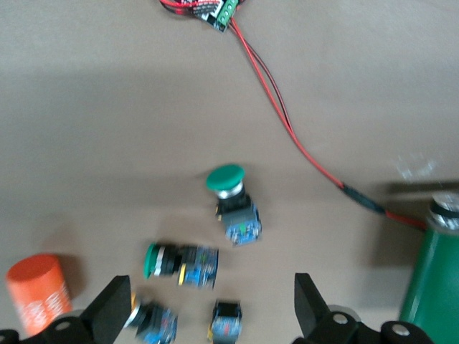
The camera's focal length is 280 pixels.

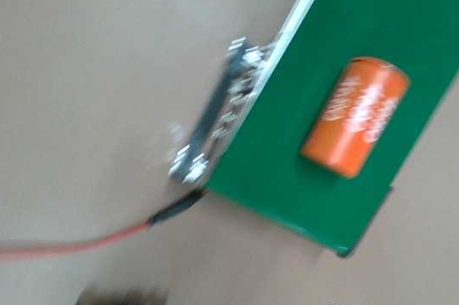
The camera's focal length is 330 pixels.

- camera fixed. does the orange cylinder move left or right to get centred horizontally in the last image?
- Left.
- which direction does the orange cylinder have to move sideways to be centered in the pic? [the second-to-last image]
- Right.
